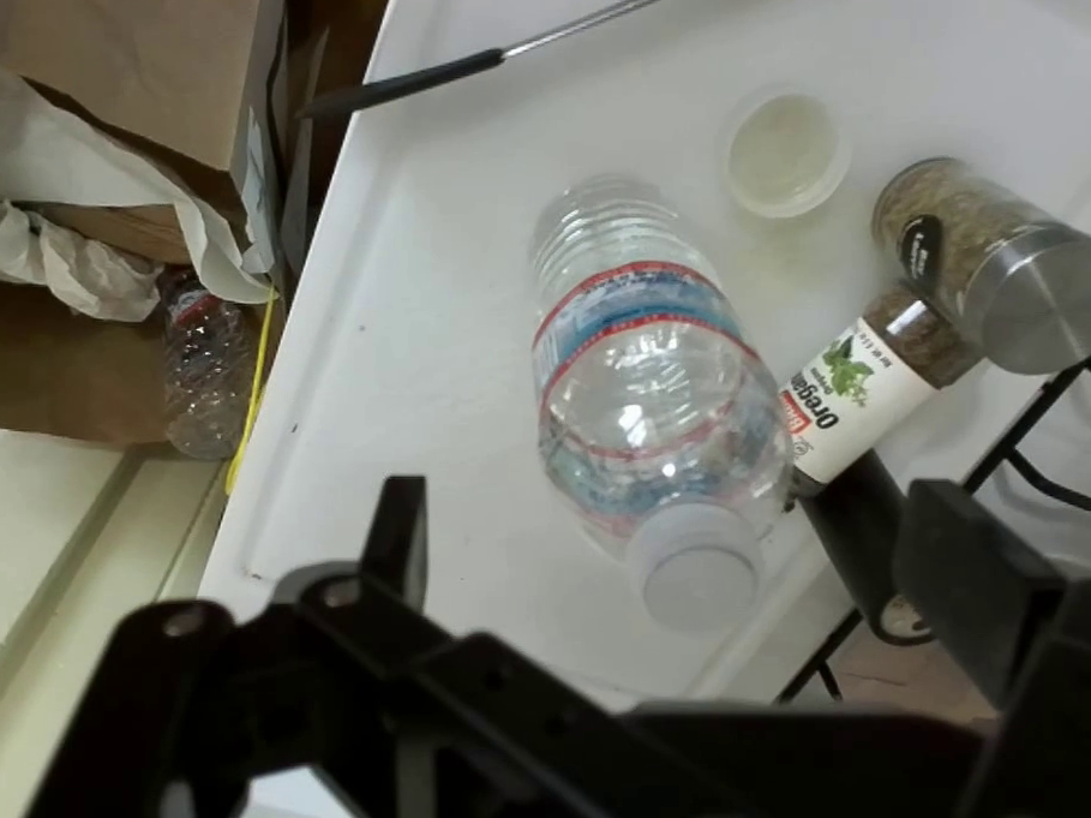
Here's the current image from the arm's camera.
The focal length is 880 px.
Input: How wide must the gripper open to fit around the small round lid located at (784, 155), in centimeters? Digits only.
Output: 4.5
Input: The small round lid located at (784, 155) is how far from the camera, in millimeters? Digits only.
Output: 324
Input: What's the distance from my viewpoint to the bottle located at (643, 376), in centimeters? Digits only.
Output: 20.8
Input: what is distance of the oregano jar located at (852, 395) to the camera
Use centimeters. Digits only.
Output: 34.1
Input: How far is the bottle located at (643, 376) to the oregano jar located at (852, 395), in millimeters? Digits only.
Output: 169
